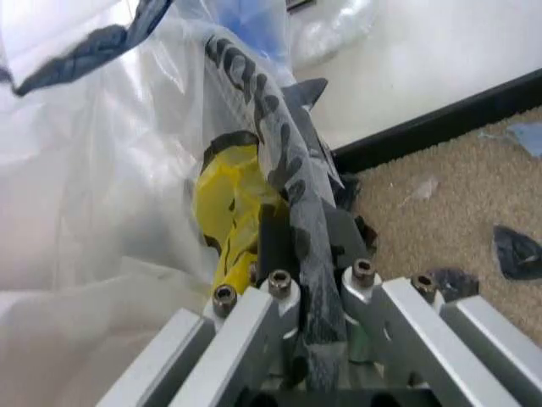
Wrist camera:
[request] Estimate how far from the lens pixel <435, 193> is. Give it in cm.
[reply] 41.3
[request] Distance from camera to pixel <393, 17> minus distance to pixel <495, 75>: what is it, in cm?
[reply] -5.1
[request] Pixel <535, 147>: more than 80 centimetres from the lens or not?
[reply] nope
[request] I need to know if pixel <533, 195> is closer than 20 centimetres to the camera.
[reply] nope
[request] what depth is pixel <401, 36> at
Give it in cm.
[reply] 35.2
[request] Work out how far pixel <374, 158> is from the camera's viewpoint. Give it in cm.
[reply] 46.1
